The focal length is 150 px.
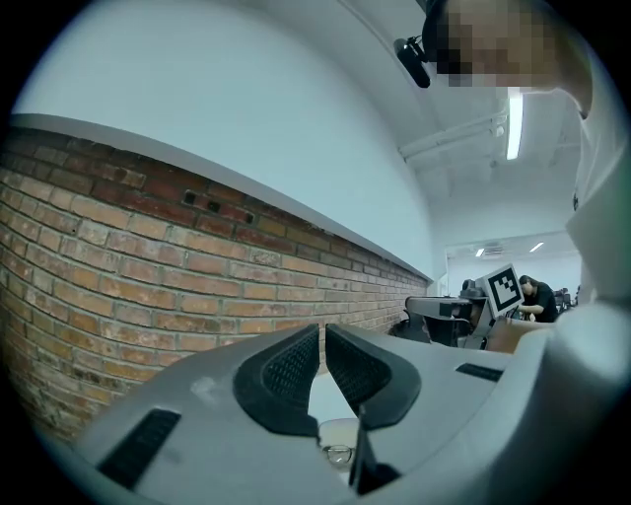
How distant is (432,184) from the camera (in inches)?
89.20

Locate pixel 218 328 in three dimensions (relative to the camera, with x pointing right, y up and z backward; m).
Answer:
(-0.297, -0.226, -0.365)

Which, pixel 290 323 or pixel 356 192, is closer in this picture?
pixel 290 323

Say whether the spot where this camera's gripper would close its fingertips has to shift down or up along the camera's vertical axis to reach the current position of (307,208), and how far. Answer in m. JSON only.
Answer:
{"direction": "up", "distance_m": 0.198}

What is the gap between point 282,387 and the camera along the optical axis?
0.207ft

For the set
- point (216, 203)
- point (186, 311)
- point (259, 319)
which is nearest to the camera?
point (186, 311)

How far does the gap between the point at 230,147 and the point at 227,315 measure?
0.47 meters

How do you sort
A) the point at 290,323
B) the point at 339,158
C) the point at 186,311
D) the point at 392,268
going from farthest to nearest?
the point at 392,268
the point at 339,158
the point at 290,323
the point at 186,311

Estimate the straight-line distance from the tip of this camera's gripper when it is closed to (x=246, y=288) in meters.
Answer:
0.41

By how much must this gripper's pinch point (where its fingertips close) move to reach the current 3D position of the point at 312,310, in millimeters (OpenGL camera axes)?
(-35, -190, -496)

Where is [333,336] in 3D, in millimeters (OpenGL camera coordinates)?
(11, -59, -95)

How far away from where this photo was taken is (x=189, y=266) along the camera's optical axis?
0.34 m

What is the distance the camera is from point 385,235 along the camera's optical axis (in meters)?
0.84

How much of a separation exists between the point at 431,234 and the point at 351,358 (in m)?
3.14

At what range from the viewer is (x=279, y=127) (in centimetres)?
39.6

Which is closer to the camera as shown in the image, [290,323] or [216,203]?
[216,203]

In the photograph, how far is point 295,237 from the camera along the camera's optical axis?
58.4cm

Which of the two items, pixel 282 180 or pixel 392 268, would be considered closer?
pixel 282 180

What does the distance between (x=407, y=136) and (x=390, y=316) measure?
2.21 meters

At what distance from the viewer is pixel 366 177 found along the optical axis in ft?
2.47

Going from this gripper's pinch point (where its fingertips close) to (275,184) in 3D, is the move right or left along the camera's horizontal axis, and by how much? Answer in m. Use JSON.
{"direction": "left", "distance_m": 0.127}

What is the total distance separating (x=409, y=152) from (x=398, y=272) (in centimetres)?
146.1

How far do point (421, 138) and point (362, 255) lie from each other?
1.58m

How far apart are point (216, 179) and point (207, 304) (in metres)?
0.35

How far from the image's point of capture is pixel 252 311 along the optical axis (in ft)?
1.46

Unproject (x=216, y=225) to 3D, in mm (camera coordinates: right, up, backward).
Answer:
(-307, 83, -393)

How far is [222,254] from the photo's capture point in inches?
15.77
